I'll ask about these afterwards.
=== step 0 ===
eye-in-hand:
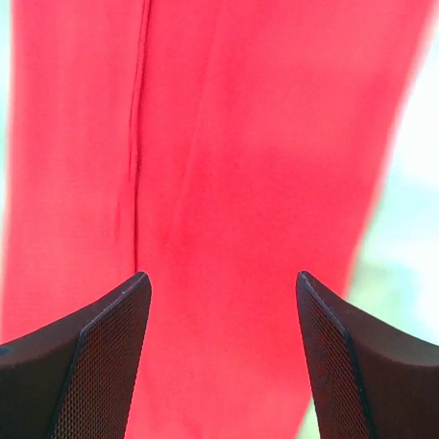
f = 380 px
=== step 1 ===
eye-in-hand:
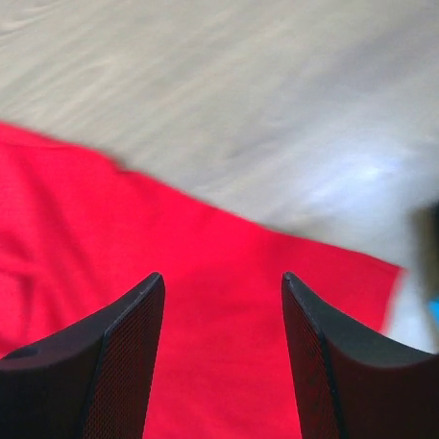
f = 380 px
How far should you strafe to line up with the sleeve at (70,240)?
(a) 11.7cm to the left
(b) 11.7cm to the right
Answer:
a
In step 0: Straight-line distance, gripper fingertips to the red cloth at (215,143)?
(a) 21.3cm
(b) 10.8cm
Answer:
b
